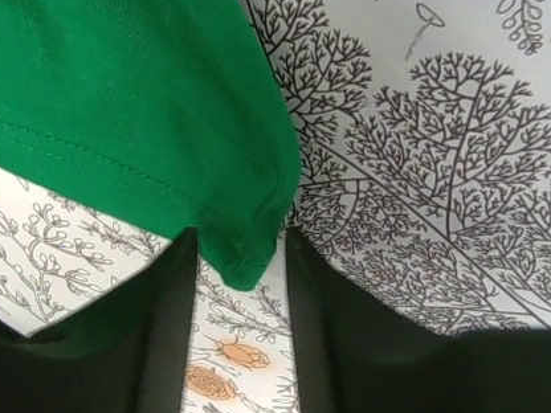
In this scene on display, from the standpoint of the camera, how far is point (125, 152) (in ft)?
0.48

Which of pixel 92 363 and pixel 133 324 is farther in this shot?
pixel 133 324

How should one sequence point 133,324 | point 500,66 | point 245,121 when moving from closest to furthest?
point 133,324
point 500,66
point 245,121

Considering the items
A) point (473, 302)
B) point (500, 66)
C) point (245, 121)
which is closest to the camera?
point (500, 66)

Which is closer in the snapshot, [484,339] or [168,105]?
[484,339]

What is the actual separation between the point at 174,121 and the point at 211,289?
72 millimetres

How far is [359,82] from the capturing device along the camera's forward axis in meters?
0.11

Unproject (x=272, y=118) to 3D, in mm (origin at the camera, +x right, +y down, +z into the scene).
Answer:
(-1, -21, 121)

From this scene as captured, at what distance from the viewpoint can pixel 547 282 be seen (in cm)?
13.8

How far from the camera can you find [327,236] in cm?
14.8

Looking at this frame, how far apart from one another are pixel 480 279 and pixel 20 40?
136 millimetres

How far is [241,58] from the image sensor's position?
11.3 centimetres

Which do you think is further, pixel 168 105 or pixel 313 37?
pixel 168 105

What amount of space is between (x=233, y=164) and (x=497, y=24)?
2.78 inches

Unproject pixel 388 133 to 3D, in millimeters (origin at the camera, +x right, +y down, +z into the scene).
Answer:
(26, -17, 119)

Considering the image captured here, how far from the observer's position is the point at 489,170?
119 mm

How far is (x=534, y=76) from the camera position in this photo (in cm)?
10.1

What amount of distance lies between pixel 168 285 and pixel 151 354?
2.7cm

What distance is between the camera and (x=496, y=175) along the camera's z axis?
0.391ft

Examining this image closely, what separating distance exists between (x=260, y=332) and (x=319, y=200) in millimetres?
76

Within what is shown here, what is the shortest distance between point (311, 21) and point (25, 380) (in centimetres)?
8.7

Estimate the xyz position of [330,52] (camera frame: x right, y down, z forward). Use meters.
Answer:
(0.012, -0.033, 0.109)

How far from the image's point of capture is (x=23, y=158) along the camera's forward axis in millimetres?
158
